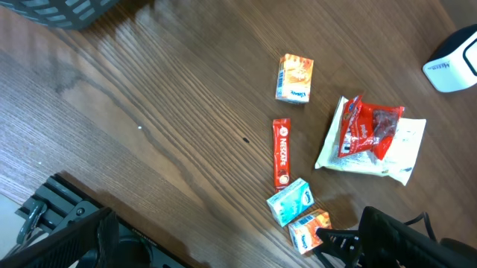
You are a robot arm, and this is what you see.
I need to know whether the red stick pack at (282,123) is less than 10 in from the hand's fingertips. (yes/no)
No
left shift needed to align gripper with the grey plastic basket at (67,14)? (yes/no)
Yes
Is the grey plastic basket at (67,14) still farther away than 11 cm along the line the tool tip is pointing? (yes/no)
Yes
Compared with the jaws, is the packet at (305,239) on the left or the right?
right
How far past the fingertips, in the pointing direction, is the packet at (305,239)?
About 8.8 in along the axis.
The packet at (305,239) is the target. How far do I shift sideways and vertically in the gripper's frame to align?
In the tool frame, pointing the fingers straight at the packet at (305,239) calls for a shift of 4.6 in right and 10.8 in down.
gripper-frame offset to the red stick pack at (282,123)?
You'd move 2.9 in right, 3.7 in down and 12.2 in forward.
